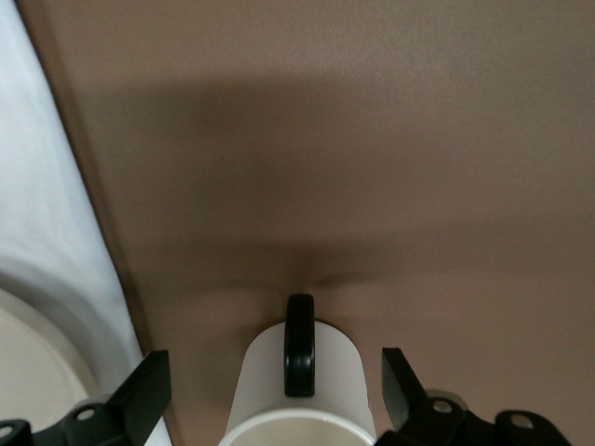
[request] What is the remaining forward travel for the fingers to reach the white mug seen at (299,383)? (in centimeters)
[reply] 2.4
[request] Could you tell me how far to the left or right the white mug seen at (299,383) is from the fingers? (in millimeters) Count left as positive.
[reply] -11
